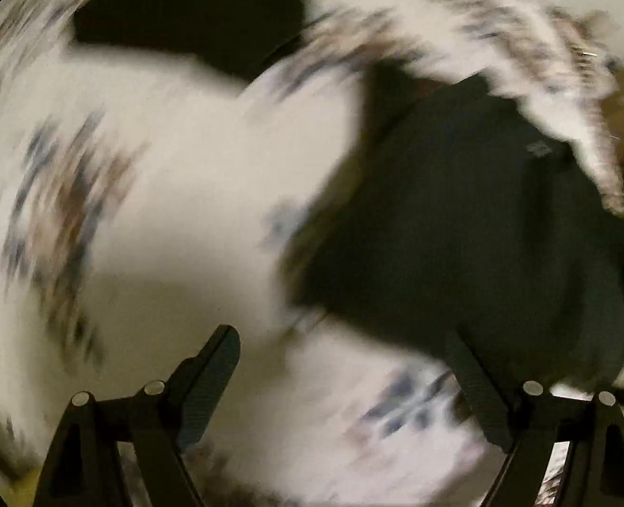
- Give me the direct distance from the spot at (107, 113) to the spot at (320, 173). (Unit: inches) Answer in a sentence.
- The segment joining the spot at (107, 113) and the spot at (320, 173) has a length of 10 inches.
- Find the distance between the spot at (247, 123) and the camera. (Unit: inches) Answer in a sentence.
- The distance from the camera to the spot at (247, 123) is 10 inches.
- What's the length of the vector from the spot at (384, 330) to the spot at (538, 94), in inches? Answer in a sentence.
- Going straight from the spot at (384, 330) to the spot at (538, 94) covers 19 inches.
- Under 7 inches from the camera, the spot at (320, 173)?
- no
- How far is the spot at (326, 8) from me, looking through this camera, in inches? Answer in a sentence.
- The camera sees the spot at (326, 8) at a depth of 12 inches.
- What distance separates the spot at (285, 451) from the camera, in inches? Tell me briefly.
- The scene depth at the spot at (285, 451) is 9 inches.
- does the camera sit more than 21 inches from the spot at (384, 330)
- no
